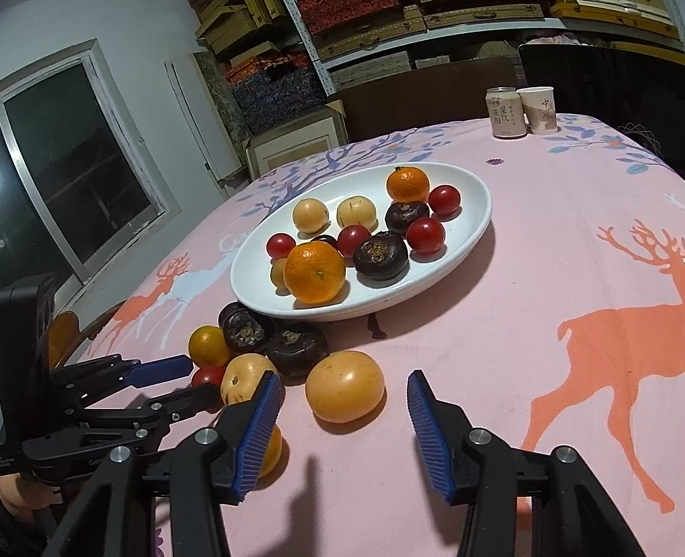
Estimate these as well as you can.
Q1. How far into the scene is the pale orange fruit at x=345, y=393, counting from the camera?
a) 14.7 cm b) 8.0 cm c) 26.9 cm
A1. a)

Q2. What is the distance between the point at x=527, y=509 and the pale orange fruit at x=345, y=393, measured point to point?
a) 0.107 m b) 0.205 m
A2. a)

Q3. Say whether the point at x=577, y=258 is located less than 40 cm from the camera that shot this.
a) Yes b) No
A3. a)

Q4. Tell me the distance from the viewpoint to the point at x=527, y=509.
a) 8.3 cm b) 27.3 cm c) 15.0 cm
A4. a)

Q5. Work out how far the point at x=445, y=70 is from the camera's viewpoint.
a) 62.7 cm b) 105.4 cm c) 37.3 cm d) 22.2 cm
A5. b)

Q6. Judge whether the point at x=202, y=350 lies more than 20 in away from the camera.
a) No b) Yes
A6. a)

